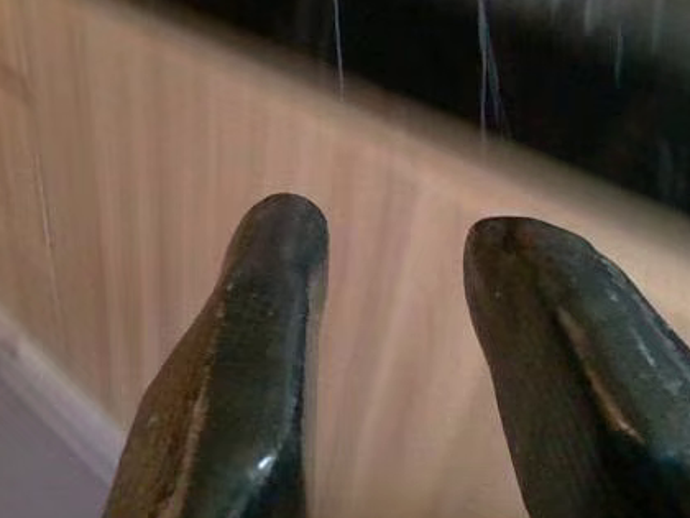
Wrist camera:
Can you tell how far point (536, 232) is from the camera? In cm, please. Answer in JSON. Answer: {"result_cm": 8.7}
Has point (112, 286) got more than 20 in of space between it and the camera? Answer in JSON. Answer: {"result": true}
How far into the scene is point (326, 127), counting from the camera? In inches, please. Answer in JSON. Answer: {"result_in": 19.0}
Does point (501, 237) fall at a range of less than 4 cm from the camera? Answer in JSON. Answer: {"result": false}
